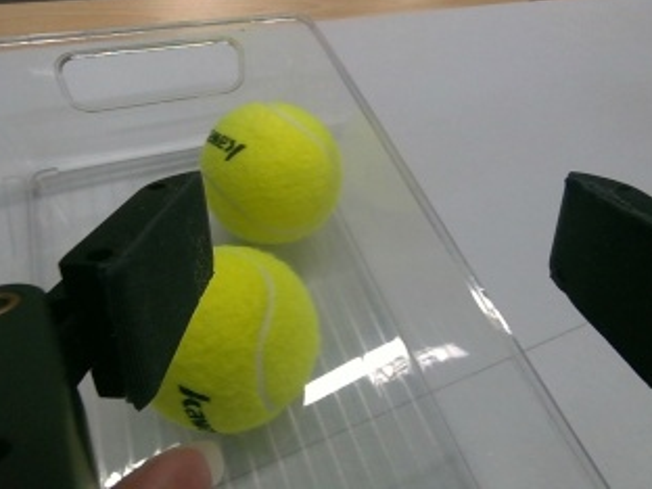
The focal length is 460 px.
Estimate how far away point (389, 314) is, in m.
0.22
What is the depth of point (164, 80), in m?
0.30
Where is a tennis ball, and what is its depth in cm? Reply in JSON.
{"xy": [241, 368], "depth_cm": 14.1}
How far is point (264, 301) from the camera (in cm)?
14.7
